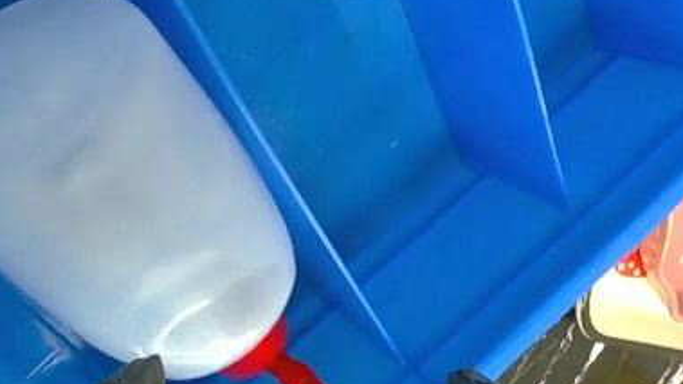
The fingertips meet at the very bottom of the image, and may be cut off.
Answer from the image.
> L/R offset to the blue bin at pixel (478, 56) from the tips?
right: 5.4 cm
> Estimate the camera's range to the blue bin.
22.9 cm
